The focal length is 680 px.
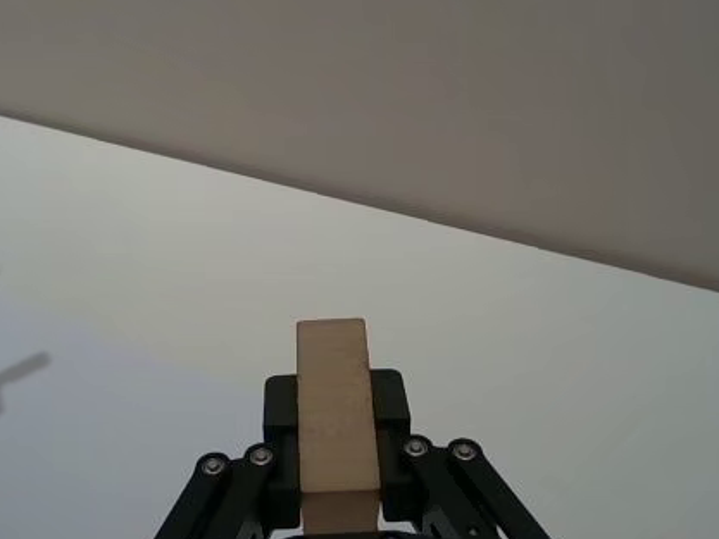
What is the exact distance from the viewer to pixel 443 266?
16.36 inches

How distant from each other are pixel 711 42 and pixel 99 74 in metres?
0.396

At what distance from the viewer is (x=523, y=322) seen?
0.384 meters

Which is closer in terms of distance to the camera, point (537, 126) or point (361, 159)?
point (537, 126)

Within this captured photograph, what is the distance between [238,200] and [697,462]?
300mm

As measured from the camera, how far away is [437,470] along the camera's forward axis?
14.3cm

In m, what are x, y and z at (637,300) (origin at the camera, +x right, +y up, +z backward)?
(0.161, -0.018, -0.406)

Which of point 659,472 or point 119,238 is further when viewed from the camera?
point 119,238

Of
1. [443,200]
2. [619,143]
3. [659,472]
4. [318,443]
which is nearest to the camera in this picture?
[318,443]

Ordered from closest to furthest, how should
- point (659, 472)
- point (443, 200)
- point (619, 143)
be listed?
point (659, 472), point (619, 143), point (443, 200)

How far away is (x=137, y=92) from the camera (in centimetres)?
47.8

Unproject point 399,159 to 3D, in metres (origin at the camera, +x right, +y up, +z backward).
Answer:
(0.026, 0.073, -0.443)

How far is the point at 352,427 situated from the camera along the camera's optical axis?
152mm

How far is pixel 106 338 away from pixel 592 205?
0.293 meters

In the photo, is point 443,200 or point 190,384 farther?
point 443,200

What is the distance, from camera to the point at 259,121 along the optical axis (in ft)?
1.508

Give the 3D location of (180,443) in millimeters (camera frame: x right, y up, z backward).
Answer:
(-82, -79, -310)

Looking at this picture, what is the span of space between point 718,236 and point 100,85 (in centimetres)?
42.6

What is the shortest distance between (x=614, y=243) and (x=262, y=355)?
23.1 centimetres

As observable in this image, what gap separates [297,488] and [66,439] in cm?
20.5

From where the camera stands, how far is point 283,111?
44.9cm

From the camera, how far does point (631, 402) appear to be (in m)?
0.350

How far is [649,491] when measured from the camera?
0.314 metres
